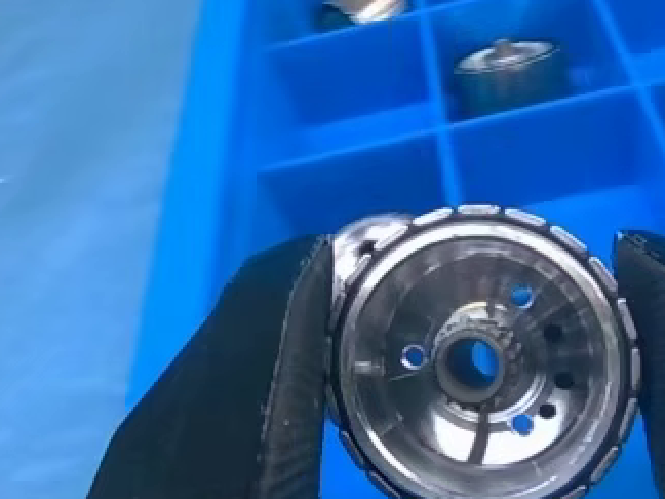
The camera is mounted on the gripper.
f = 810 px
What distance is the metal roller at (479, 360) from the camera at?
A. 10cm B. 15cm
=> A. 10cm
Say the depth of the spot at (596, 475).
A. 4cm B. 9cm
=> B. 9cm
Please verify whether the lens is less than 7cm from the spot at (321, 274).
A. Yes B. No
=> B. No
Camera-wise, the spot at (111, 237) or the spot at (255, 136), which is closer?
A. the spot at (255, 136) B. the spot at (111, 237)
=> A. the spot at (255, 136)
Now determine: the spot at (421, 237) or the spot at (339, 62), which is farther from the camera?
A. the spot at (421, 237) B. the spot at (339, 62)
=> B. the spot at (339, 62)
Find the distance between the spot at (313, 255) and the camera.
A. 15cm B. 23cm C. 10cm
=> C. 10cm
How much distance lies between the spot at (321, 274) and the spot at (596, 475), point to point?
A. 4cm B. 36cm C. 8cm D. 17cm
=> A. 4cm
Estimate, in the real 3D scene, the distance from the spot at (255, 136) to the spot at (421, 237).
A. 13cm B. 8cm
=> A. 13cm
